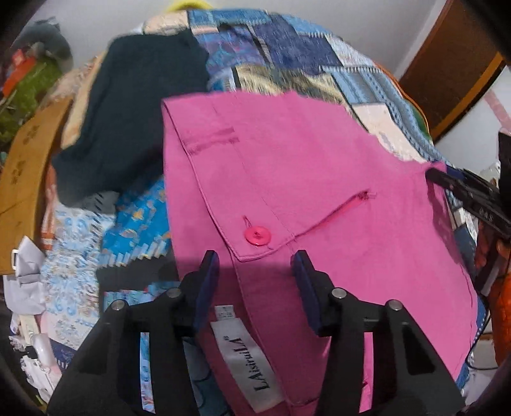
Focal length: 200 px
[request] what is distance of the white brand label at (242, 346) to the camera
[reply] About 0.080 metres
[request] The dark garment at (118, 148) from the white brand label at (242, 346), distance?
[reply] About 0.224 metres
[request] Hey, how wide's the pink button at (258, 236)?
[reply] About 0.017 metres
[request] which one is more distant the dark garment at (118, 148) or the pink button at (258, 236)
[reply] The dark garment
